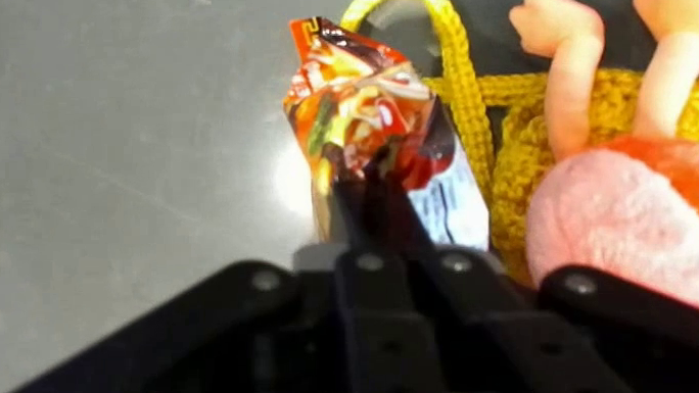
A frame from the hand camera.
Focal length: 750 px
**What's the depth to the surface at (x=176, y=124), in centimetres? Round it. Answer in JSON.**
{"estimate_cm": 41}

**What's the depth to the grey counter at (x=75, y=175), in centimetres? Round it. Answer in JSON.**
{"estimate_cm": 43}

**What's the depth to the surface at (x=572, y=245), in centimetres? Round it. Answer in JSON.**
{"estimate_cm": 25}

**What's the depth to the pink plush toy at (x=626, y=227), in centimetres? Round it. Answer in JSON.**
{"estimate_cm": 25}

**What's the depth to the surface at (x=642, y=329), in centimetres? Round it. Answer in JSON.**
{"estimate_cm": 12}

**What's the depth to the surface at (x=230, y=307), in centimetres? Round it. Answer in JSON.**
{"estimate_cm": 11}

